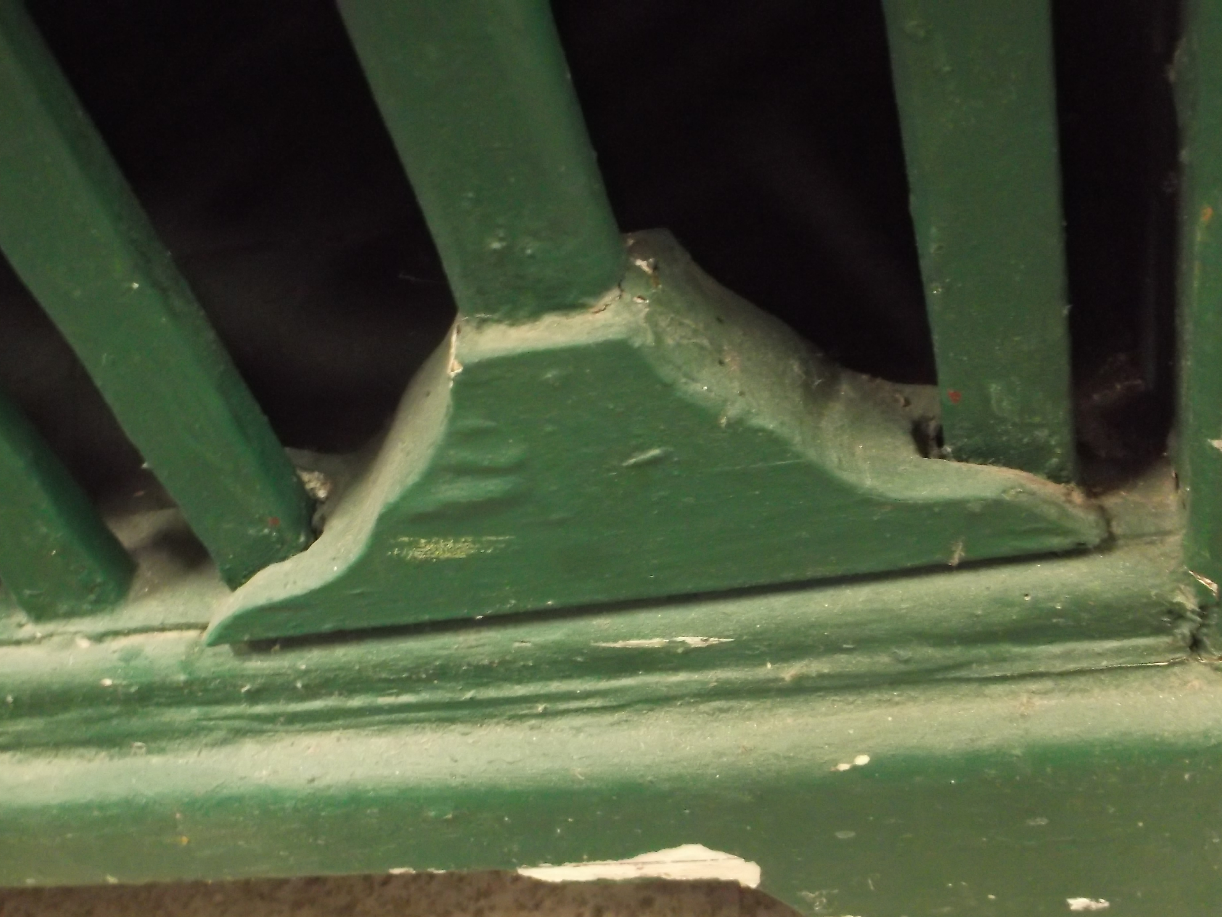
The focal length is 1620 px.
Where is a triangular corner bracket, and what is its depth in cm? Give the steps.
Position in the image: (641, 470)
Edge pixels: (232, 598), (1093, 507)
Size in the image = √((1093 − 232)² + (598 − 507)²) = 866 px
Physical size ≈ 13.5 cm
Depth = focal length × physical size / size in the image = 1620 × 13.5 / 866 = 25.3 cm
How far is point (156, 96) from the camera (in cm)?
26.9
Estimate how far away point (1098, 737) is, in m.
0.261
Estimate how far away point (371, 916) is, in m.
0.347
